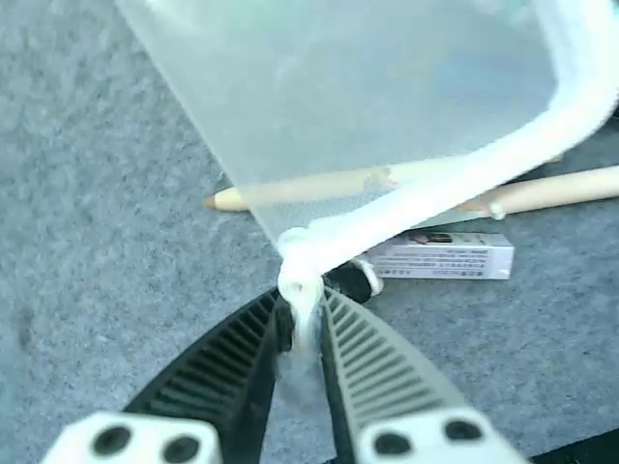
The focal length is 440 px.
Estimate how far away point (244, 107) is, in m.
0.179
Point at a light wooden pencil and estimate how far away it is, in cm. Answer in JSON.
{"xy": [572, 189], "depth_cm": 16.8}
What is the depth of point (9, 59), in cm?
18.0
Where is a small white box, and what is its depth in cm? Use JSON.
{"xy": [441, 255], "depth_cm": 18.2}
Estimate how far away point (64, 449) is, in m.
0.069
